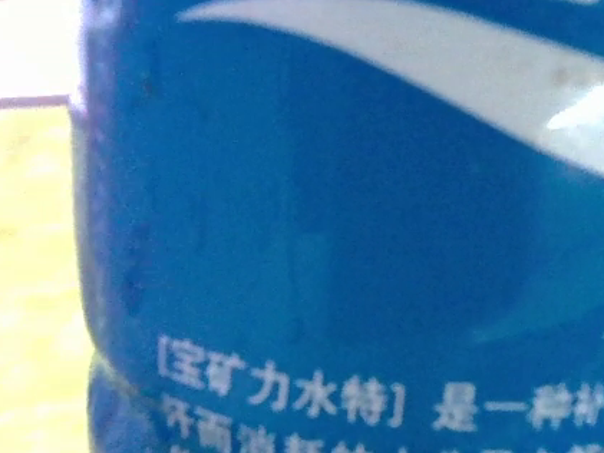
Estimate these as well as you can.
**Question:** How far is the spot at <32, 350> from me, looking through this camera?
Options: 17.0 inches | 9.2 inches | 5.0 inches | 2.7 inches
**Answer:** 17.0 inches

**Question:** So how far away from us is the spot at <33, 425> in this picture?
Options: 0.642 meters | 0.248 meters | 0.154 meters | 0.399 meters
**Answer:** 0.399 meters

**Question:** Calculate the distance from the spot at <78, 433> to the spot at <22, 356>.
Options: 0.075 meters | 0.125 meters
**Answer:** 0.075 meters

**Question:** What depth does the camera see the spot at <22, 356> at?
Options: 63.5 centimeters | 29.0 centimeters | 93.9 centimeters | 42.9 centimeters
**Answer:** 42.9 centimeters

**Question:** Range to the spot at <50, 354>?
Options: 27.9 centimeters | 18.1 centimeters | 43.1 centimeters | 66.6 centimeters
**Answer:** 43.1 centimeters

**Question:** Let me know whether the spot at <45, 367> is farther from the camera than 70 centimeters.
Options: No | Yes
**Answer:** No

